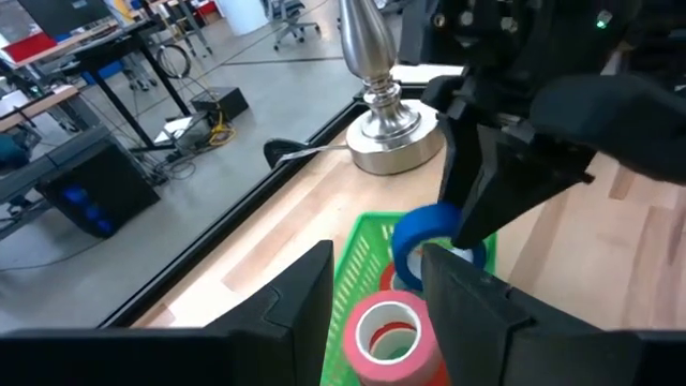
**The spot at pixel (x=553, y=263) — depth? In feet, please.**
0.9

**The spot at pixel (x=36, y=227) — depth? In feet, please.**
9.4

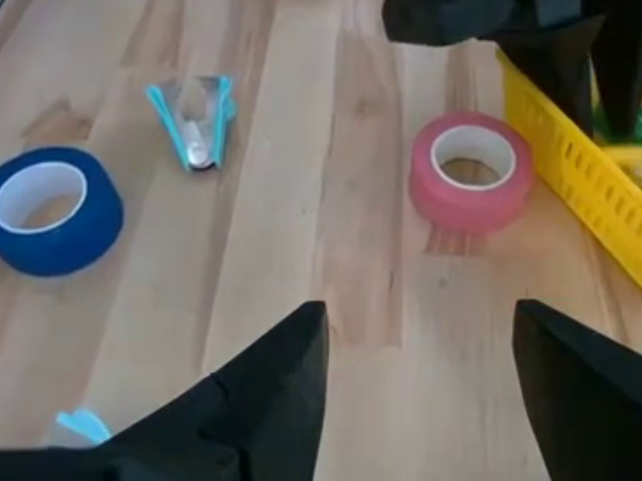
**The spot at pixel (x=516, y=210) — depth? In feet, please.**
0.9

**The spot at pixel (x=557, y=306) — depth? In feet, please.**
0.8

